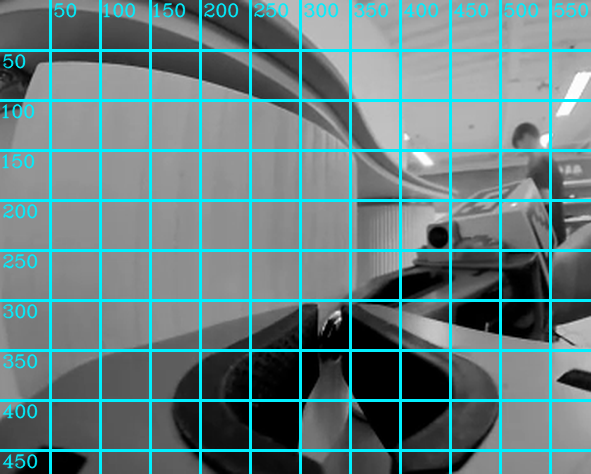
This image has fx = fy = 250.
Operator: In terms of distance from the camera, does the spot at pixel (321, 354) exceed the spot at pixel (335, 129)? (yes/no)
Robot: no
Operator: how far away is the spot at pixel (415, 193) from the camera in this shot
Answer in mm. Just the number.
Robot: 588
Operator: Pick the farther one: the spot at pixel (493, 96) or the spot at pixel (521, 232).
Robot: spot at pixel (493, 96)
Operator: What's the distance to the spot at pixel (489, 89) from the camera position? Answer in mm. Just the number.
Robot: 2407
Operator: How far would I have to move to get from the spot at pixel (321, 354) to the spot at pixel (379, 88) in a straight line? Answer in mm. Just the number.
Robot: 2144
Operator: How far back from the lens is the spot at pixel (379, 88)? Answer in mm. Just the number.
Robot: 1715
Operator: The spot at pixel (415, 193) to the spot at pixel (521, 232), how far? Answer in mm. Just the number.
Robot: 501
